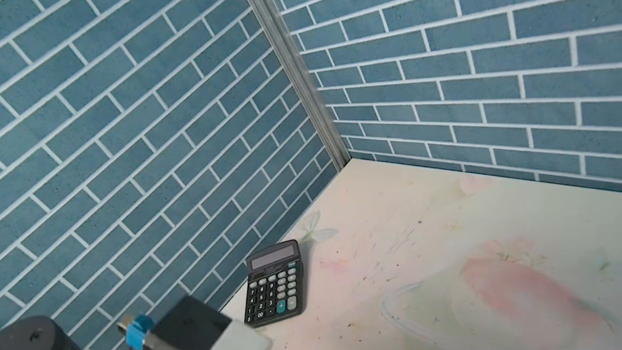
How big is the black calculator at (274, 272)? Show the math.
Actual span ≈ 14.6 cm
Edges: (274, 245), (274, 321)
Apparent span = 321 - 245 = 76 px
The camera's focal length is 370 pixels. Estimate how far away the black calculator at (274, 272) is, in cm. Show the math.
Distance from the camera = focal length * actual span / apparent span = 370 * 14.6 / 76 = 71.1 cm
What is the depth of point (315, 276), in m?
0.678
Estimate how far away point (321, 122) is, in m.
0.858
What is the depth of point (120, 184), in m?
0.648
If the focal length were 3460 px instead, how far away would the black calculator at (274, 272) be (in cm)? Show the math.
Distance from the camera = focal length * actual span / apparent span = 3460 * 14.6 / 76 = 664.7 cm
